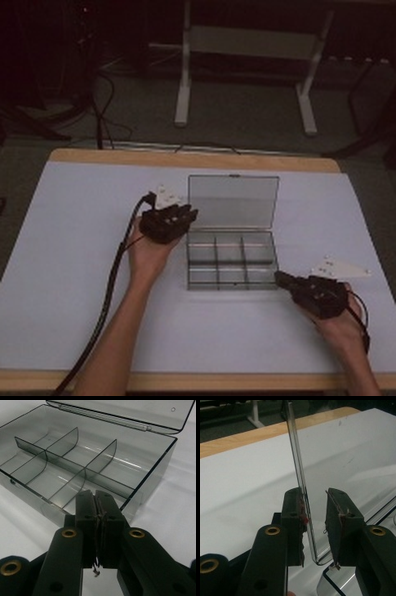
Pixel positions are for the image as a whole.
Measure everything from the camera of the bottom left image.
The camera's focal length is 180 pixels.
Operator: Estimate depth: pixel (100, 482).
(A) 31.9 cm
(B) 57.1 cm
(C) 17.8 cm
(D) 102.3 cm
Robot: (C) 17.8 cm
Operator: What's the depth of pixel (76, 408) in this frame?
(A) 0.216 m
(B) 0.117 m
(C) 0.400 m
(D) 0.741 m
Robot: (A) 0.216 m
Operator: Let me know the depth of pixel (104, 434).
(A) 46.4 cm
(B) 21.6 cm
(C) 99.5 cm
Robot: (B) 21.6 cm
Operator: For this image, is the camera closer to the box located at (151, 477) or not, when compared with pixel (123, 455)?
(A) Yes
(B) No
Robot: (A) Yes
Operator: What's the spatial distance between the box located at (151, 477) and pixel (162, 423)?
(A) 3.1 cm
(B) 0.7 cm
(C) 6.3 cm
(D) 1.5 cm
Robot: (C) 6.3 cm
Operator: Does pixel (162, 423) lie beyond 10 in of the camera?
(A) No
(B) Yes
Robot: (A) No
